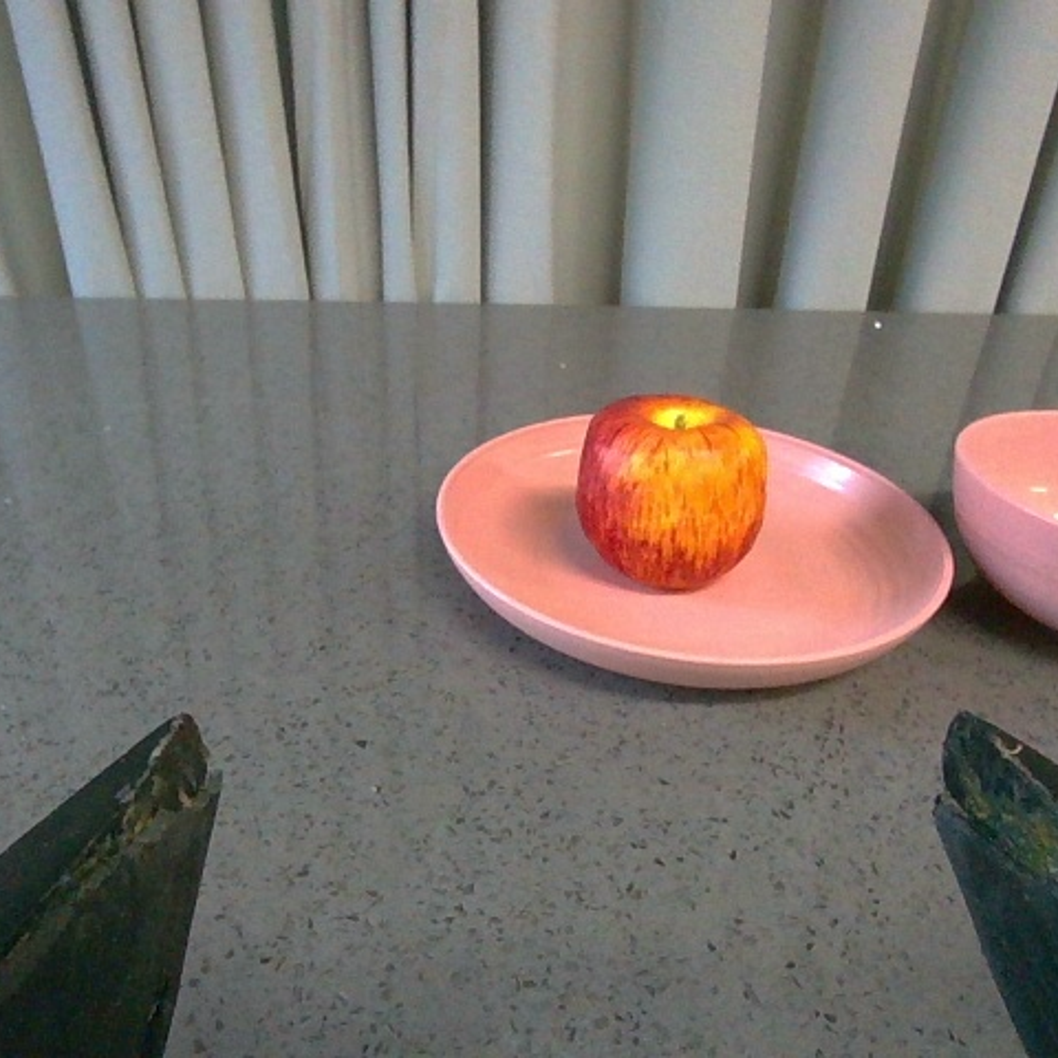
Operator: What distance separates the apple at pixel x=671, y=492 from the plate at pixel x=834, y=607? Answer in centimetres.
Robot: About 8.4 centimeters.
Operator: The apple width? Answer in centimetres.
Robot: I'd put it at 6.7 centimeters.
